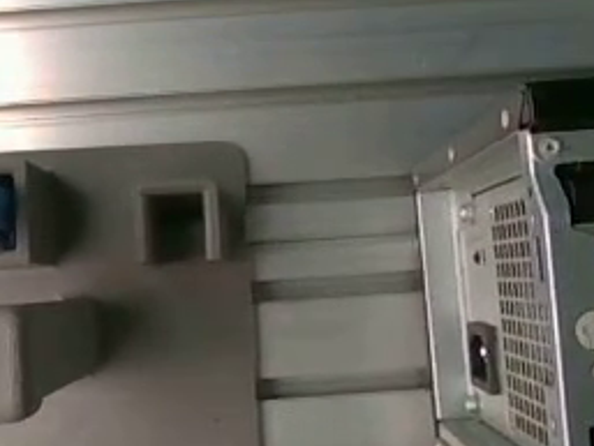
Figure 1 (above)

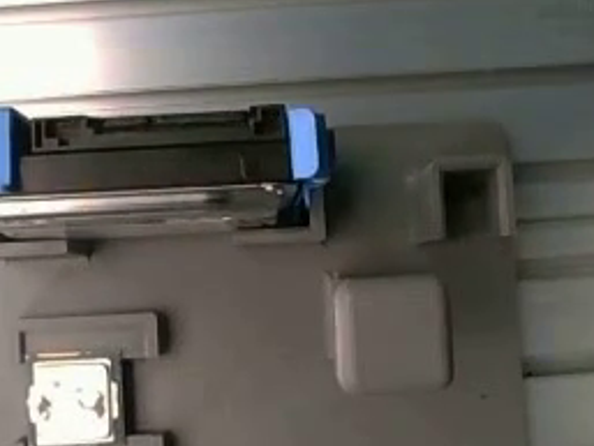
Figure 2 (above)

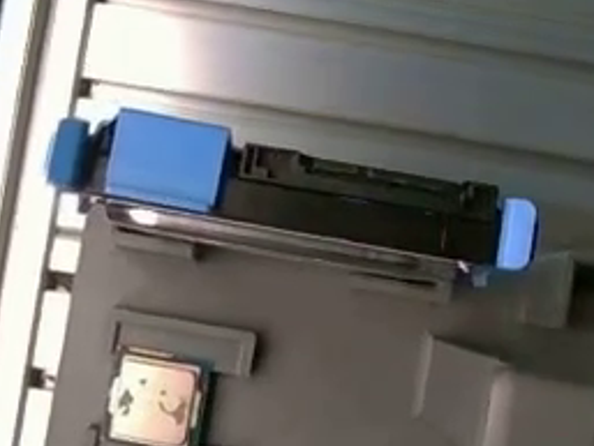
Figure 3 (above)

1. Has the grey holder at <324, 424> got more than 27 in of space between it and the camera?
No.
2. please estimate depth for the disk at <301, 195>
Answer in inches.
Around 8.5 in.
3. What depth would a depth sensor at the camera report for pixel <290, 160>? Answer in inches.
Around 8.6 in.
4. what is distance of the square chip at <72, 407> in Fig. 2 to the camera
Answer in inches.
Around 13.7 in.
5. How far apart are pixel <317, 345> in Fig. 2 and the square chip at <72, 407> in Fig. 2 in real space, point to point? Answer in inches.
Around 3.9 in.
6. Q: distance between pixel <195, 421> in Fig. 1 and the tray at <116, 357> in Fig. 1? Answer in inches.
Around 1.6 in.
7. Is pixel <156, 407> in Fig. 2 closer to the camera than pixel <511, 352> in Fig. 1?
No.
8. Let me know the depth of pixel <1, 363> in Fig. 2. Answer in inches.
Around 14.1 in.
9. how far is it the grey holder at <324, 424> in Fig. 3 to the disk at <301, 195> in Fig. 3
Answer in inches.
Around 6.5 in.
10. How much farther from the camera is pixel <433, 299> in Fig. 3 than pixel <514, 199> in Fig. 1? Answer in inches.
2.0 in.
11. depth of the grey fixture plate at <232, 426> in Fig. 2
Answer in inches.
Around 14.2 in.
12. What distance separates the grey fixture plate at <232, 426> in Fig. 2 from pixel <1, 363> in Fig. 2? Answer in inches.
Around 3.7 in.
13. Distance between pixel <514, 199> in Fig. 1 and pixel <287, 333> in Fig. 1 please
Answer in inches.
Around 5.0 in.
